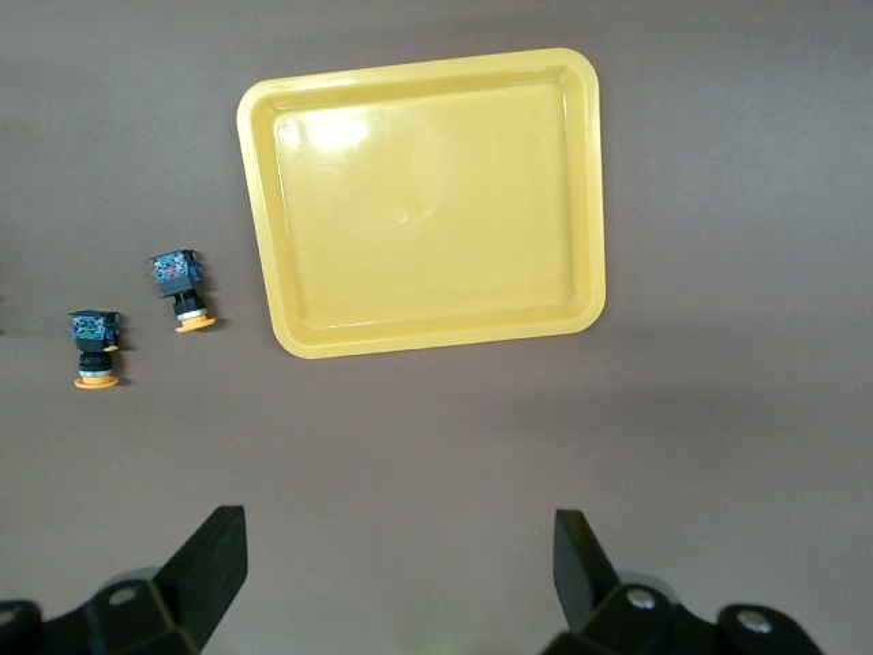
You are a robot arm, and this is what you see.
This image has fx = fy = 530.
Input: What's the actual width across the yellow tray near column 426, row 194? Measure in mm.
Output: I'd say 330 mm.
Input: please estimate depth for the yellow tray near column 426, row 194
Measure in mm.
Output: 524 mm from the camera.
